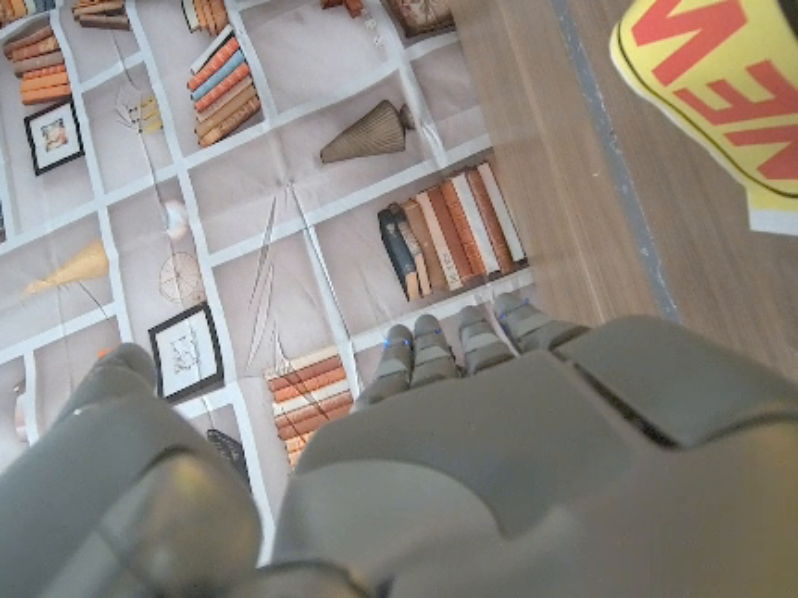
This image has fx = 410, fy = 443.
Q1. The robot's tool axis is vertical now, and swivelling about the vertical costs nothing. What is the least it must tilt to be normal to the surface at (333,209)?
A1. 89 degrees

